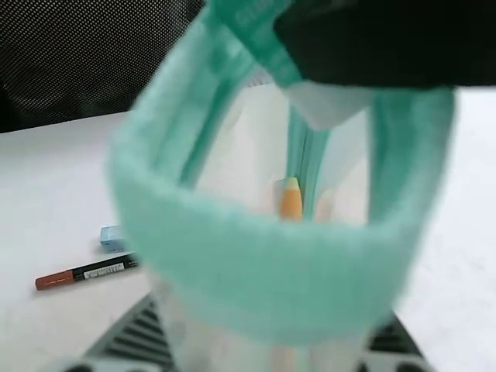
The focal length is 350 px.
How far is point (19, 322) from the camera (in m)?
0.241
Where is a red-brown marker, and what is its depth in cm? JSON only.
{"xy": [89, 271], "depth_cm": 26.8}
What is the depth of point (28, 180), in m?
0.352
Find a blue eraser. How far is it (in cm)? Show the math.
Position in the image: (112, 236)
Opposite edges: (107, 226), (115, 253)
Size in the image = √((115 - 107)² + (253 - 226)²) = 28 px
Physical size ≈ 2.3 cm
Depth = focal length · physical size / size in the image = 350 · 2.3 / 28 = 28.7 cm
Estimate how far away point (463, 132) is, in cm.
45.7
